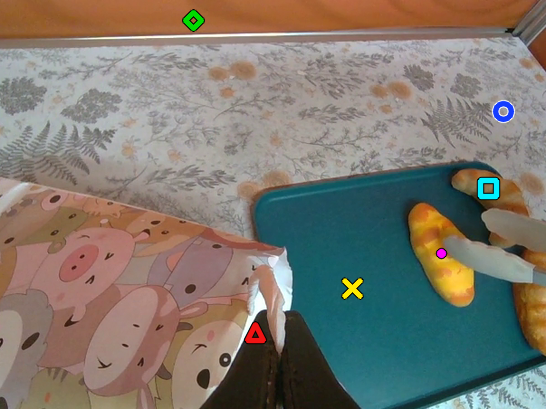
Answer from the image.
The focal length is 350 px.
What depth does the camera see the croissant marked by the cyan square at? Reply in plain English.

475 millimeters or so.

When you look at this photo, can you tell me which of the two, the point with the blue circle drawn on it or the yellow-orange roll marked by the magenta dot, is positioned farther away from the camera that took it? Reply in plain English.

The more distant is the point with the blue circle drawn on it.

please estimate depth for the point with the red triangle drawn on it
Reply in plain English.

About 77 millimeters.

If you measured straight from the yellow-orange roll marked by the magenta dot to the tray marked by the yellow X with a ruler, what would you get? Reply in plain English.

That's roughly 110 millimeters.

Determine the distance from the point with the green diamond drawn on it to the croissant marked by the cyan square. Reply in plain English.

~507 millimeters

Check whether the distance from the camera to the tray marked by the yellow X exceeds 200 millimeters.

Yes

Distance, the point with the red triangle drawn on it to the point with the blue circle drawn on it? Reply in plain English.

It comes to 693 millimeters.

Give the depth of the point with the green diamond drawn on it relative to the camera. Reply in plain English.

Maybe 560 millimeters.

